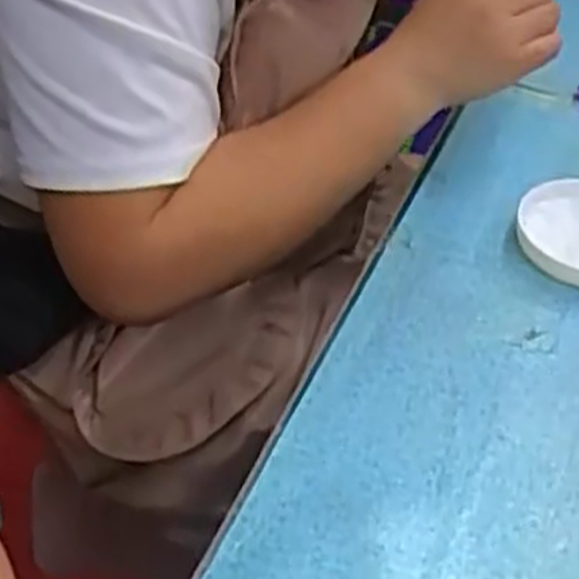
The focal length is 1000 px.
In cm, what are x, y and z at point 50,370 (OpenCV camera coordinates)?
(-19.1, 6.5, 80.6)

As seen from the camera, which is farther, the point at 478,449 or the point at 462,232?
the point at 462,232

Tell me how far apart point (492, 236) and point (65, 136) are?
27.4cm

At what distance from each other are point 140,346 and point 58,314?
0.07 m

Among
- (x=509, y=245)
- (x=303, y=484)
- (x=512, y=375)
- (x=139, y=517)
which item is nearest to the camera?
(x=303, y=484)

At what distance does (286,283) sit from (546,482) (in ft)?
1.02

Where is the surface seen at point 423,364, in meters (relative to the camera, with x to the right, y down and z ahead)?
(0.074, 0.041, 0.558)

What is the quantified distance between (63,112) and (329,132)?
0.17 metres

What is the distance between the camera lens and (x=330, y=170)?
0.64 m

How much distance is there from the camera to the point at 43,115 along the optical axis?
0.58 meters

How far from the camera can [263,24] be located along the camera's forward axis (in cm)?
66.6

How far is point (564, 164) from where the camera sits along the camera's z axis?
69.2 cm

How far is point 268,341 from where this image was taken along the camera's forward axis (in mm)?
751

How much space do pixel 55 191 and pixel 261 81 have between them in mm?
172

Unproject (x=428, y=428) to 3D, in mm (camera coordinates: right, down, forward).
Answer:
(73, 73, 528)

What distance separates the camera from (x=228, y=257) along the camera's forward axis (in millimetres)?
624

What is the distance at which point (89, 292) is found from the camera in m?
0.63

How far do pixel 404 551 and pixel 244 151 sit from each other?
0.909 feet

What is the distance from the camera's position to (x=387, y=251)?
63.3 centimetres

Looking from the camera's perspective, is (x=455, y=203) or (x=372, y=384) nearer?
(x=372, y=384)

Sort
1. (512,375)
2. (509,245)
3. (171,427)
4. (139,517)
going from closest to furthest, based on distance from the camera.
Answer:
(512,375) → (509,245) → (171,427) → (139,517)

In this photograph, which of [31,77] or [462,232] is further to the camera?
[462,232]

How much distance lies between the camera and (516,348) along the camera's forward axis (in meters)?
0.57
